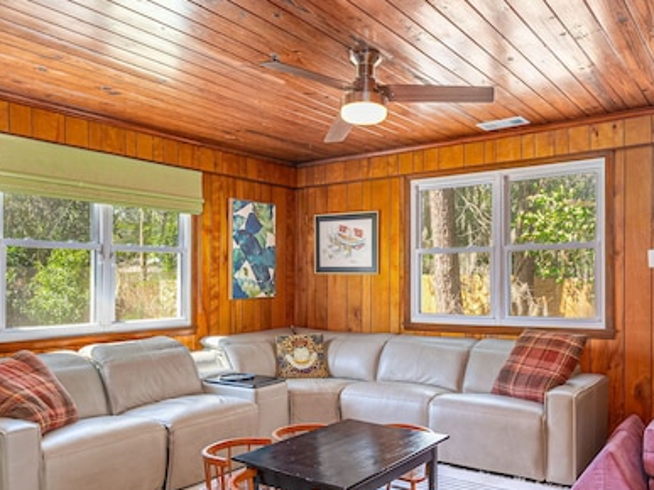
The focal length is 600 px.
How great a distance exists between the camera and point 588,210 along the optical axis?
4.57 m

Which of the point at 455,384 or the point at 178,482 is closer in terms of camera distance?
the point at 178,482

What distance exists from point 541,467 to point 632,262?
160cm

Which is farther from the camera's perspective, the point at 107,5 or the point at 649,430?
the point at 649,430

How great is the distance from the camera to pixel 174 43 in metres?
2.98

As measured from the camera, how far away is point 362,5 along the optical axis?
259 cm

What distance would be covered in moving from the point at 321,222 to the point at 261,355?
1.60 metres

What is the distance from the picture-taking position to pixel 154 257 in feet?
15.8

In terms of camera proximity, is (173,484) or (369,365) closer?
(173,484)

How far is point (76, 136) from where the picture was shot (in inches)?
165

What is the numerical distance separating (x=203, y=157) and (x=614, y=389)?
3695mm

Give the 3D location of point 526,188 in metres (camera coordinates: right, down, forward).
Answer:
(1.59, -0.45, 4.87)

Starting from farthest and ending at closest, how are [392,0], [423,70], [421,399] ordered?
[421,399] → [423,70] → [392,0]

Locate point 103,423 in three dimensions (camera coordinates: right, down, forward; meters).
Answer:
(-1.28, 1.03, 3.37)

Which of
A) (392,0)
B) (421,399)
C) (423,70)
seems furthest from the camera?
(421,399)

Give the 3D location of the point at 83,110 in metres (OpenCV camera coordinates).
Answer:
(-1.68, -0.92, 4.15)

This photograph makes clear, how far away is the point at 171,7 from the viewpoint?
8.50 ft

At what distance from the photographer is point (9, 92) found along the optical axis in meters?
3.71

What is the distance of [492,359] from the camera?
14.7 ft

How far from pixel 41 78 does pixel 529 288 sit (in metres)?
3.76

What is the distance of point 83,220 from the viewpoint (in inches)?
171

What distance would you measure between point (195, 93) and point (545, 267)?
2931 mm

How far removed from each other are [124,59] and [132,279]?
1962 mm
